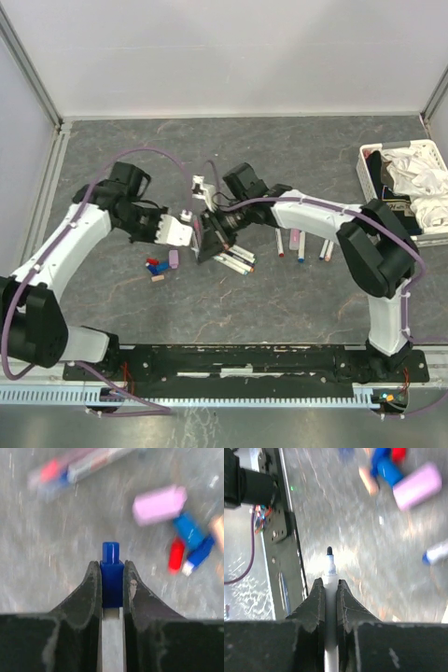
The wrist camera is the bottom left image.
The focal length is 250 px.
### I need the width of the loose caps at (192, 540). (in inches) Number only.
0.8

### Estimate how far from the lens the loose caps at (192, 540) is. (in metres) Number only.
0.224

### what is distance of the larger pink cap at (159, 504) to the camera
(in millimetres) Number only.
218

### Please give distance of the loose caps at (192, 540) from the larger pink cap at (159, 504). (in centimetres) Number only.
4.4

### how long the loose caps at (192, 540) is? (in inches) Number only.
1.2

